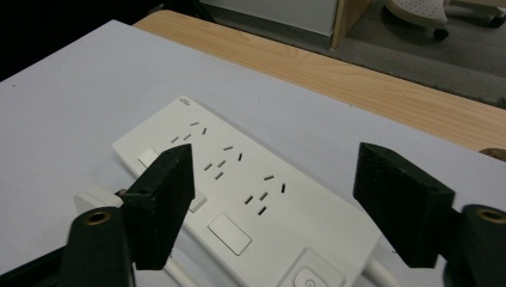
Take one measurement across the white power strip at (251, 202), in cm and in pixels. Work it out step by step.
Actual size ≈ 8.6 cm
Endpoints: (215, 257), (280, 159)
Size in the image = √((280 − 215)² + (257 − 159)²) = 118 px
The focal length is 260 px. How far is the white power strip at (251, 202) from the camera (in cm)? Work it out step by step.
Distance = focal length × actual size / size in the image = 260 × 8.6 / 118 = 18.9 cm
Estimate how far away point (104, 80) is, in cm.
32.9
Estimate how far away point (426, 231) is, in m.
0.069
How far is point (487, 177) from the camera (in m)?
0.211
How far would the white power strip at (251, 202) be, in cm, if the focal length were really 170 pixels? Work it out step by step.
Distance = focal length × actual size / size in the image = 170 × 8.6 / 118 = 12.4 cm
